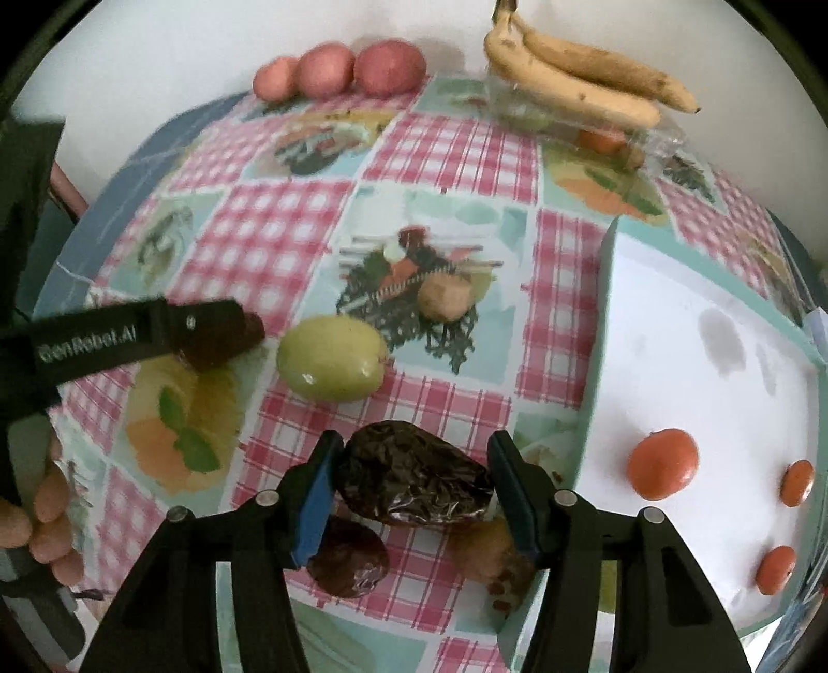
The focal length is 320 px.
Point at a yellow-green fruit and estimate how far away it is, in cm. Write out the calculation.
Location: (331, 358)
Edge pixels: (332, 315), (332, 401)
Size in pixels = 401 - 315 = 86 px
Physical size ≈ 3.6 cm
Depth = focal length · physical size / size in pixels = 320 · 3.6 / 86 = 13.4 cm
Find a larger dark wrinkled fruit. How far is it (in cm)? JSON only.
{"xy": [398, 475], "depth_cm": 9.4}
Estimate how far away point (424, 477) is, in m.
0.095
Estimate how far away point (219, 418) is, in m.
0.151
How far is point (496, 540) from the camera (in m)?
0.106
